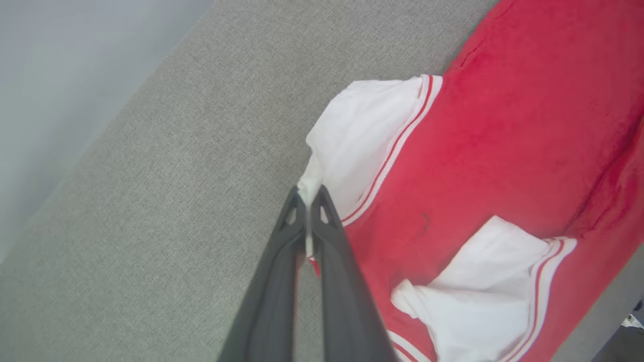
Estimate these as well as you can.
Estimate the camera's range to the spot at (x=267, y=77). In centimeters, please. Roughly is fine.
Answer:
~23 cm.
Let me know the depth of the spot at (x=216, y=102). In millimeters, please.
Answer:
~228 mm.
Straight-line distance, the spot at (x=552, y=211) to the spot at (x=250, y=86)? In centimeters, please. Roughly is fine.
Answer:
~29 cm.
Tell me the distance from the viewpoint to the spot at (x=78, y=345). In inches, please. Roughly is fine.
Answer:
~8 in.
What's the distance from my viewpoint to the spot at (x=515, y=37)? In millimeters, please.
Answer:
~210 mm.
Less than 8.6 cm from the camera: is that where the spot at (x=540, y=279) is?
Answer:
No.
